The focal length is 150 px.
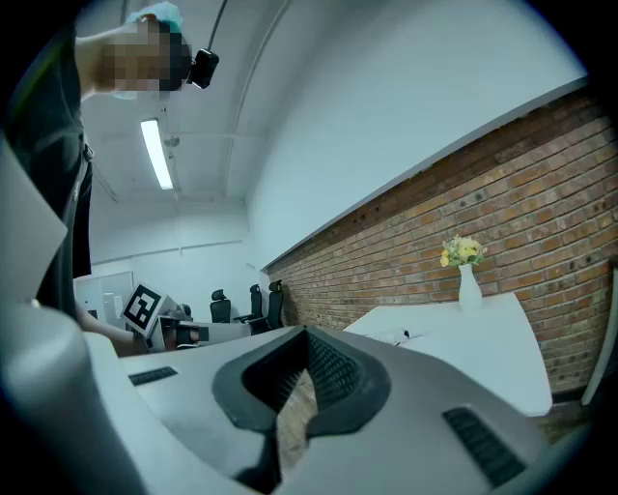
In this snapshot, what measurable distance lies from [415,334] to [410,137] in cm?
83.1

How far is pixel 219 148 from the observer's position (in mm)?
1665

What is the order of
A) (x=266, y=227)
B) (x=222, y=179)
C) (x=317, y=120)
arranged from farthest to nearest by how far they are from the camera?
(x=222, y=179) → (x=266, y=227) → (x=317, y=120)

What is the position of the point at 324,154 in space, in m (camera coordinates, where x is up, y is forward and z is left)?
(0.685, 0.934, -0.105)

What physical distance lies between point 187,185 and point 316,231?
8.768 feet

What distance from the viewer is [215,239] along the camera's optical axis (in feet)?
8.180

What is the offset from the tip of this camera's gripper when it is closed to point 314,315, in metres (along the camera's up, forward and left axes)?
(-0.702, 1.469, -0.053)

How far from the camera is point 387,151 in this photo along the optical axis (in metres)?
0.591

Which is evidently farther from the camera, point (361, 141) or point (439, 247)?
point (361, 141)

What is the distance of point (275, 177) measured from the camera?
1.617m

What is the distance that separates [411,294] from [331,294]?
71.2cm

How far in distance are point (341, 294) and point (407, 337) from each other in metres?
0.774

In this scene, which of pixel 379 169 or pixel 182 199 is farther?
pixel 182 199

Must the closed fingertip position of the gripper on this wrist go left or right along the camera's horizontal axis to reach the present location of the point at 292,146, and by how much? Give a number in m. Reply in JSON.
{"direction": "left", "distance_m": 0.171}

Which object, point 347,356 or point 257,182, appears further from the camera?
point 257,182

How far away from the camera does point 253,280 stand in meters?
2.628

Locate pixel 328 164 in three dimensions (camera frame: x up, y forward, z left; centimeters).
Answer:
(59.0, 92.6, -12.9)

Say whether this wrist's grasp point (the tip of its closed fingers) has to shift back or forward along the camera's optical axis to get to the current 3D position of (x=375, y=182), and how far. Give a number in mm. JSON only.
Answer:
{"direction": "forward", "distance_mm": 578}

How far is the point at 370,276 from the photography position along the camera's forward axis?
941 mm

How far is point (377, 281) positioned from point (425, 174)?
2.268 feet

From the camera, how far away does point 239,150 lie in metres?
1.794

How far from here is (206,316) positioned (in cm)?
202.9

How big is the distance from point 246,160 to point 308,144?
59.48 inches

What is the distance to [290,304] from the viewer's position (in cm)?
207.4

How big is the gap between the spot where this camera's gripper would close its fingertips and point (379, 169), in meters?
0.798

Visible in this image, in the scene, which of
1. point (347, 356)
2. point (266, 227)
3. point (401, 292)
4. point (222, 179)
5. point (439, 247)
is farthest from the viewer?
point (222, 179)

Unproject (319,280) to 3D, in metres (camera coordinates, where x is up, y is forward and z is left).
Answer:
(-0.312, 1.427, -0.088)
